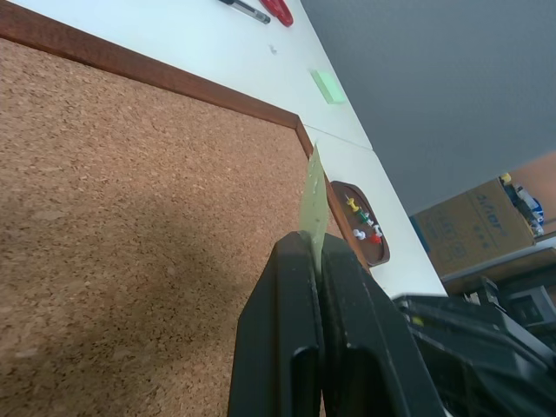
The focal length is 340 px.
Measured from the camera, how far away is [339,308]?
0.063m

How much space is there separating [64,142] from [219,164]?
82mm

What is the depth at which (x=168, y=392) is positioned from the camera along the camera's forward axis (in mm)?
112

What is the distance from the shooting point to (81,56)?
0.471ft

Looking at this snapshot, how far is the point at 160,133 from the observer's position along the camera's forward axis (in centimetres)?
16.3

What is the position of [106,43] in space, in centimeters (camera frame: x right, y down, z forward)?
(-8.1, -8.0, 15.9)

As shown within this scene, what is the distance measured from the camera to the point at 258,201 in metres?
0.205

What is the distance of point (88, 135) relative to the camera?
131 millimetres

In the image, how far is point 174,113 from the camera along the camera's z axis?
0.179 metres

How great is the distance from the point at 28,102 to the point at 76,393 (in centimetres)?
9.7

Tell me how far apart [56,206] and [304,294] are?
0.293ft

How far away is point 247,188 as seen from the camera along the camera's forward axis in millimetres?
202

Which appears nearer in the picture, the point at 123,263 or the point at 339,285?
the point at 339,285

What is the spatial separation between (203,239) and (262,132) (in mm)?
122

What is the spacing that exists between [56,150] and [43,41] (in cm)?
5.0

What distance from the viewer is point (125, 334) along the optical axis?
0.109m

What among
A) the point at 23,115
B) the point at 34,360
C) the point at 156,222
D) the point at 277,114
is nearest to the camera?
the point at 34,360

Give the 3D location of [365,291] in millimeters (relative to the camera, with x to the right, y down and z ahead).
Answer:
(17, 16, 67)

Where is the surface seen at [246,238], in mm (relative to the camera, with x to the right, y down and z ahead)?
(-16, 14, 180)

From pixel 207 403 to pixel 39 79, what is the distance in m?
0.134

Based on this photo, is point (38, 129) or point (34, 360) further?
point (38, 129)

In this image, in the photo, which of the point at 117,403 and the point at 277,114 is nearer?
the point at 117,403

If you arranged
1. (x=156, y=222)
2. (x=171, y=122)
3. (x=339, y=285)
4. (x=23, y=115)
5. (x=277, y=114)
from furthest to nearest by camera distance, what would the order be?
1. (x=277, y=114)
2. (x=171, y=122)
3. (x=156, y=222)
4. (x=23, y=115)
5. (x=339, y=285)
